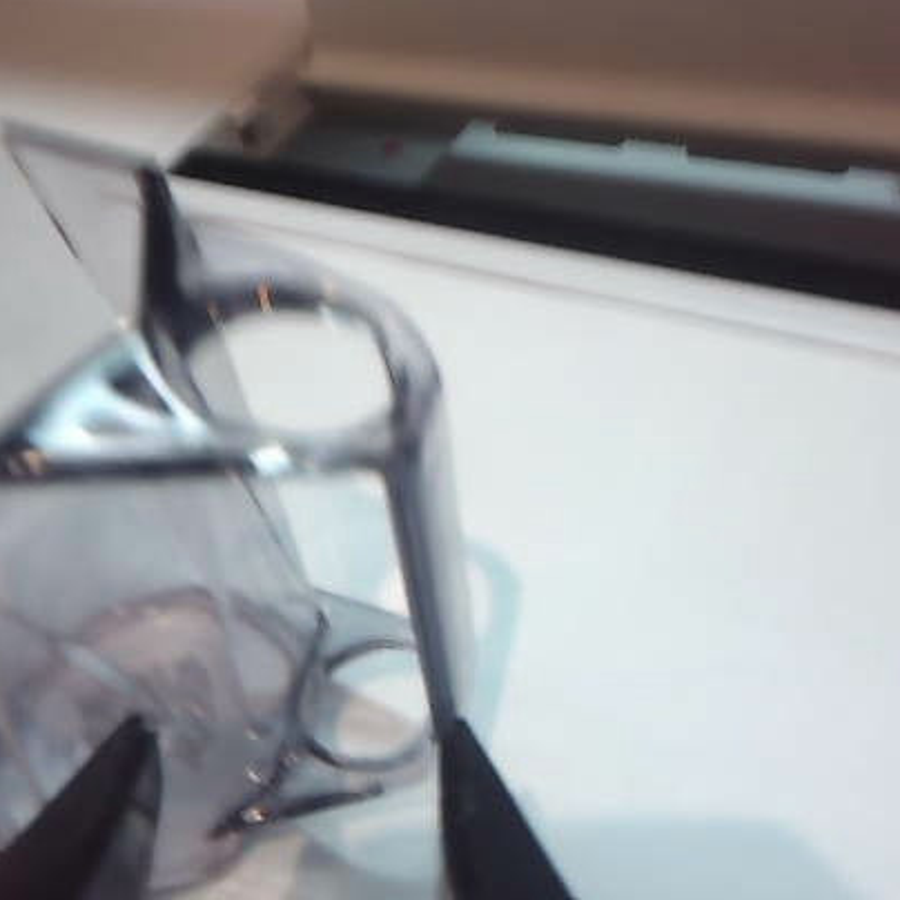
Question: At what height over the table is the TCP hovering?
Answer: To bring its tips level with the table, the hand must descend 7.1 cm.

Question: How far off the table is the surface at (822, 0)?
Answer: Relative to the table, the height of the surface at (822, 0) is 2.6 cm.

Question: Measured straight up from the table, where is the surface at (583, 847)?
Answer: Measured up from the table, the surface at (583, 847) is at 0.0 cm.

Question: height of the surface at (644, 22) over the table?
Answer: Relative to the table, the height of the surface at (644, 22) is 1.6 cm.

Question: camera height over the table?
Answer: The lens's height over the table is 16.0 cm.

